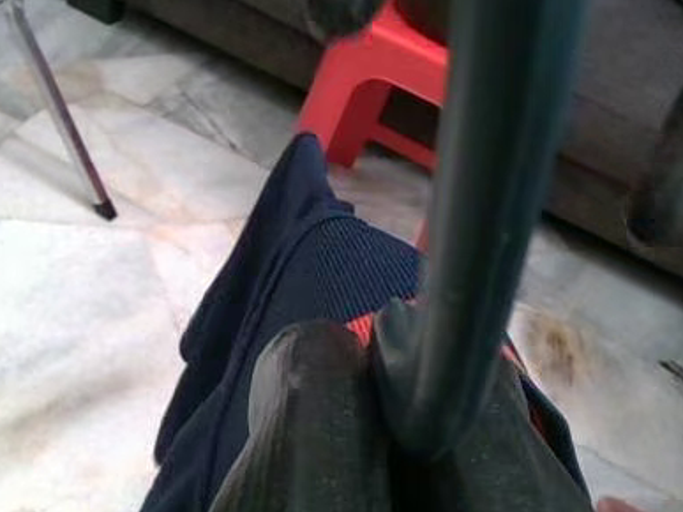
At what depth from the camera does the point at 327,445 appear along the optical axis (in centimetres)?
6.0

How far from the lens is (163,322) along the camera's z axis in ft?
3.375

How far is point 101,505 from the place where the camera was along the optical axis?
81.4 centimetres

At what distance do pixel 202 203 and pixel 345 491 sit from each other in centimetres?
121.1

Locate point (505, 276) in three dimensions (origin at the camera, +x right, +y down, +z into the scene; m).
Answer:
(0.014, 0.002, 0.062)

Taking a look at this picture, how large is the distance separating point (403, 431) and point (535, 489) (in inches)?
0.48

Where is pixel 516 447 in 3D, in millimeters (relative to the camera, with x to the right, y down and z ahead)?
(15, 17, 62)

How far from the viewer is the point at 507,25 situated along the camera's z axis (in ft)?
0.170

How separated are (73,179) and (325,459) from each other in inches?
48.03

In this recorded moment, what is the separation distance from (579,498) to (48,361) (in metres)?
0.965

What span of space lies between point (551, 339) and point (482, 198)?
48.81 inches

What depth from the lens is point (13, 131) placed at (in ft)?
4.026

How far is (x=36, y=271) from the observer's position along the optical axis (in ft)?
3.361

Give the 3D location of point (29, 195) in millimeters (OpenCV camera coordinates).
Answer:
(-498, -97, 1129)

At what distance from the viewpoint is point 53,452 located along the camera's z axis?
2.758 ft

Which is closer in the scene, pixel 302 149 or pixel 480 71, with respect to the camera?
pixel 480 71

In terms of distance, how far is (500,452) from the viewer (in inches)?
2.42

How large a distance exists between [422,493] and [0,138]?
4.268ft

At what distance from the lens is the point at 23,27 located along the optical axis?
1009mm
